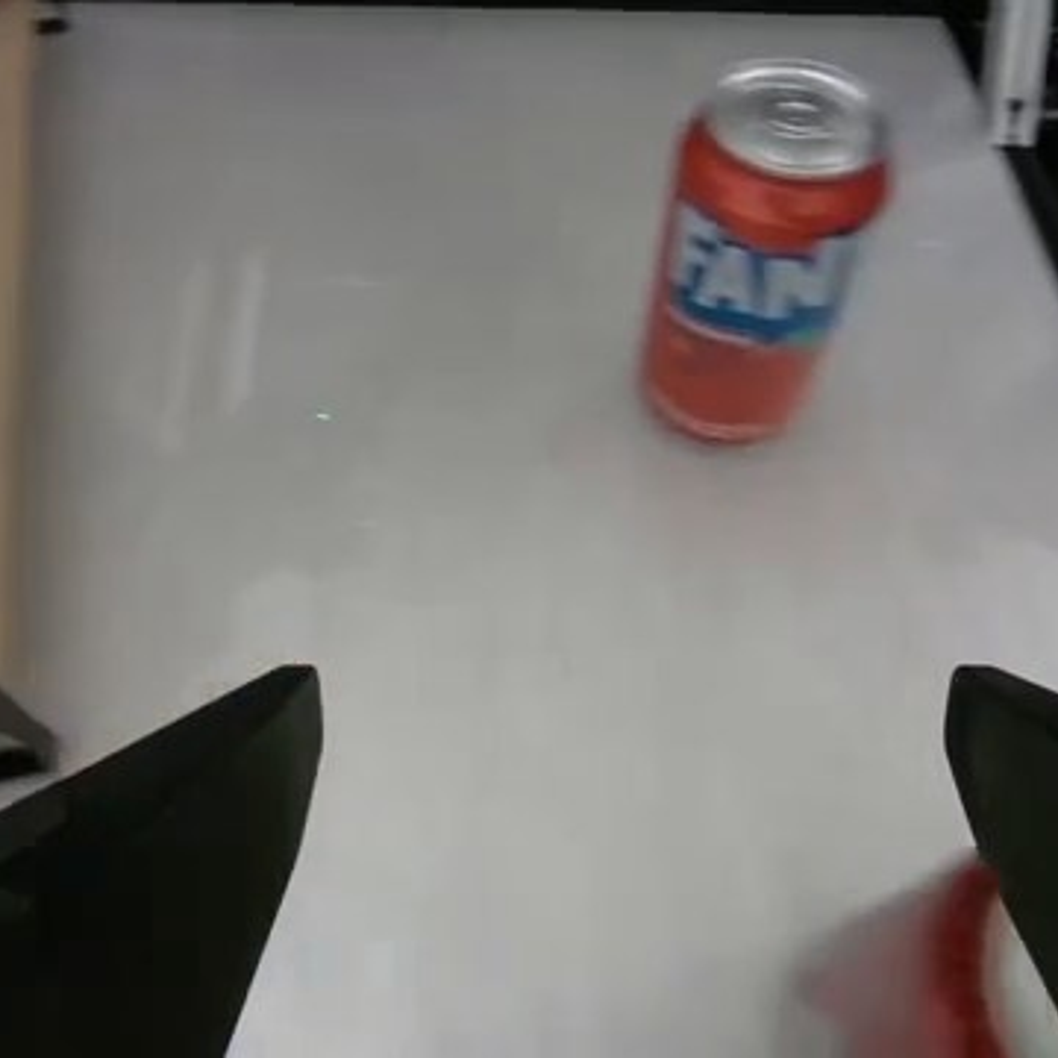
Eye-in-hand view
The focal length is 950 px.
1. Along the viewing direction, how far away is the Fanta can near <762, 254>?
I'd estimate 0.275 meters.
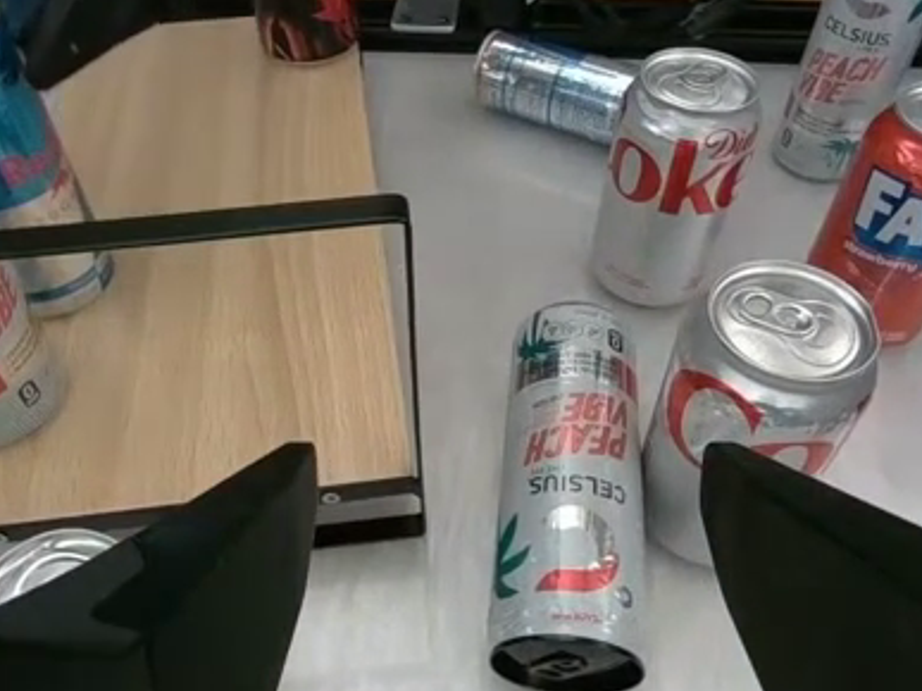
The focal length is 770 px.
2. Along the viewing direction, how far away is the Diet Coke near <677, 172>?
I'd estimate 0.345 meters.
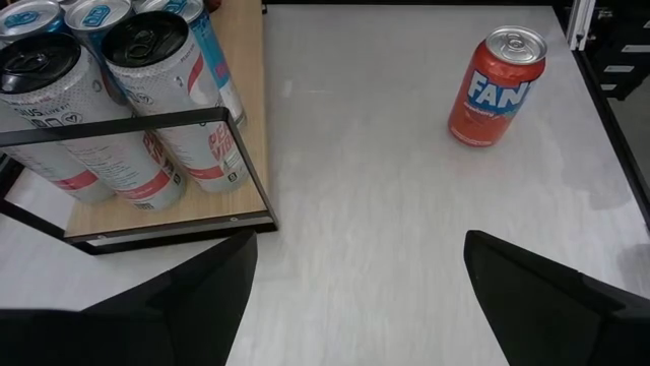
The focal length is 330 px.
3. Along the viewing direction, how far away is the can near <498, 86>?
I'd estimate 0.308 meters.
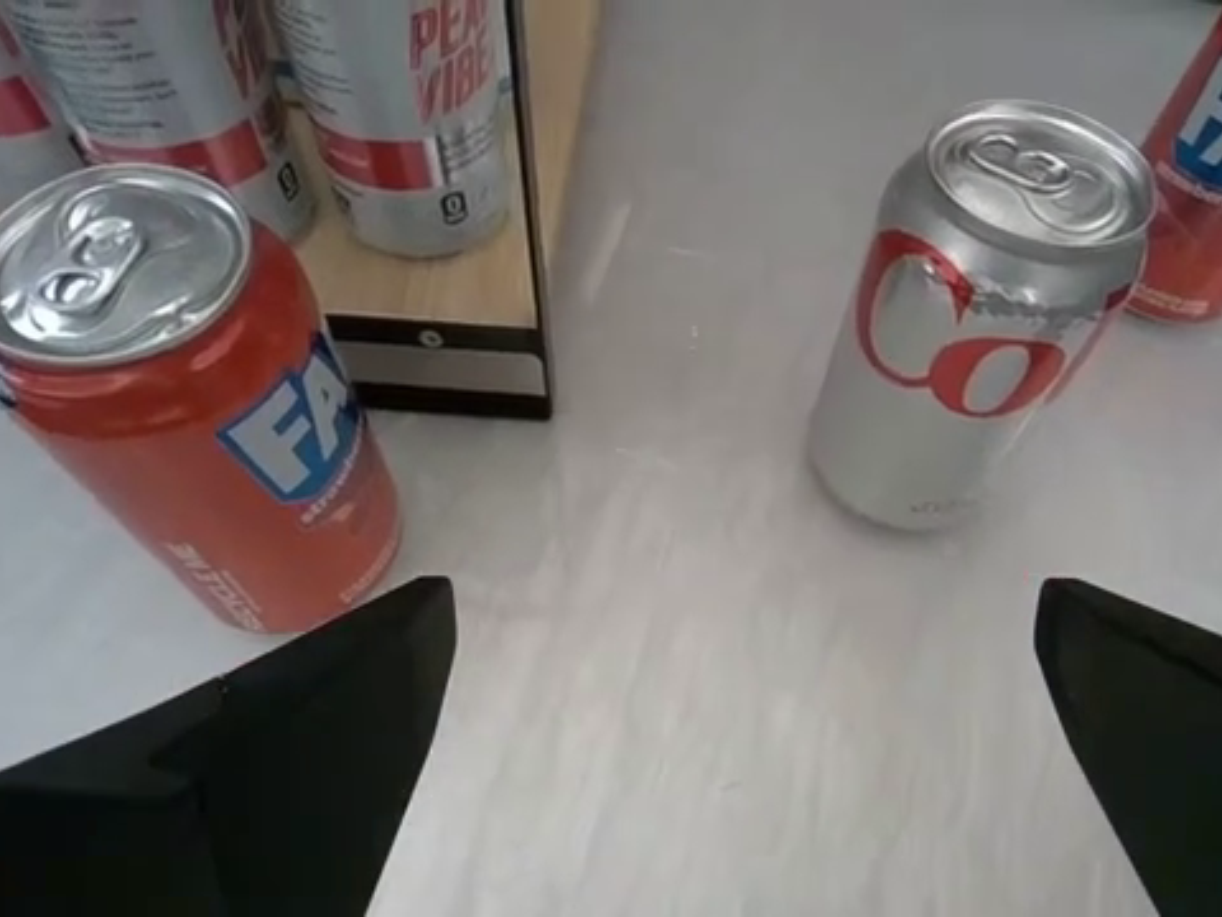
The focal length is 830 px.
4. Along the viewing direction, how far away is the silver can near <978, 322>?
I'd estimate 0.193 meters.
